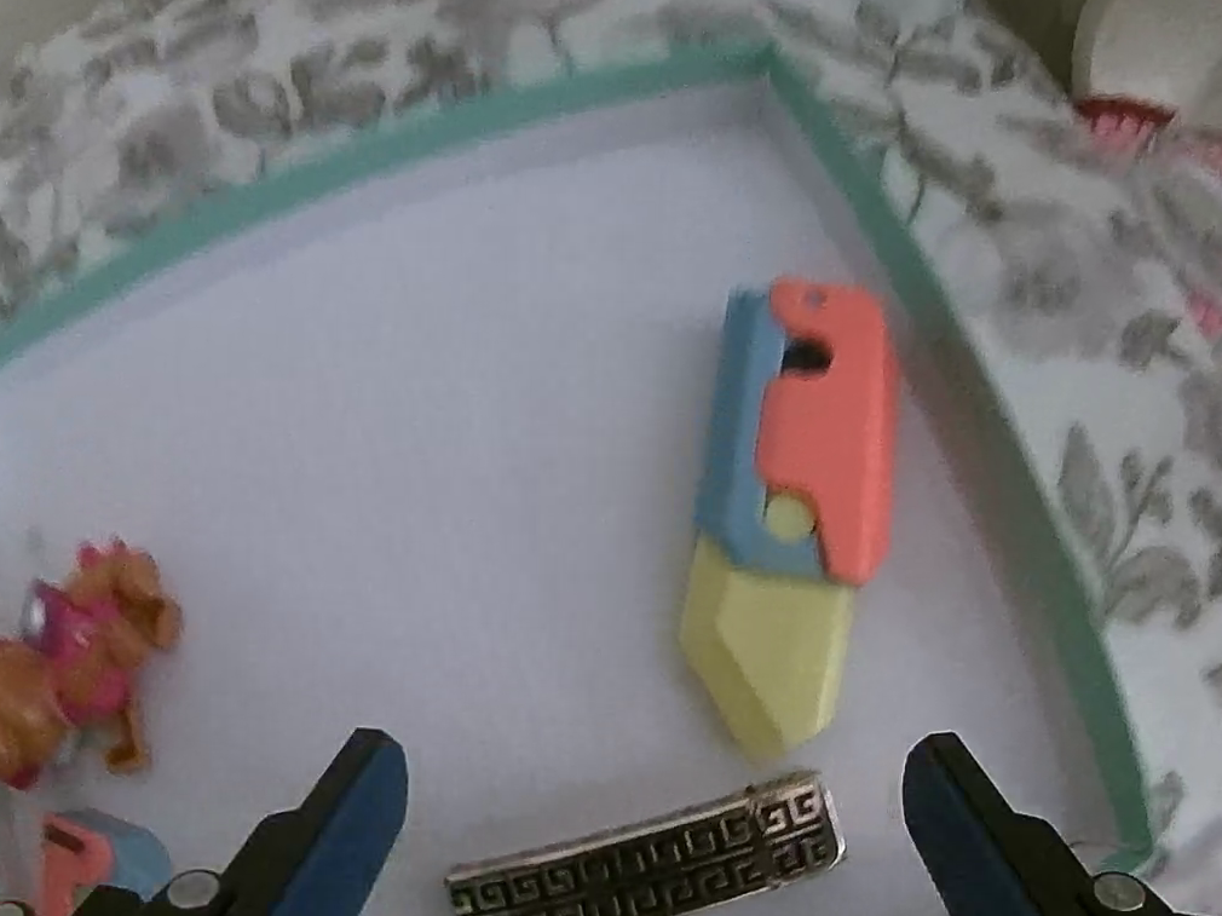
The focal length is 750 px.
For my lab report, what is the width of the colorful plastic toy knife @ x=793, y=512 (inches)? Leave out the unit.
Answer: 1.6
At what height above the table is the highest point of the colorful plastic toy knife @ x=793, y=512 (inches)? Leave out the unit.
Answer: 0.9
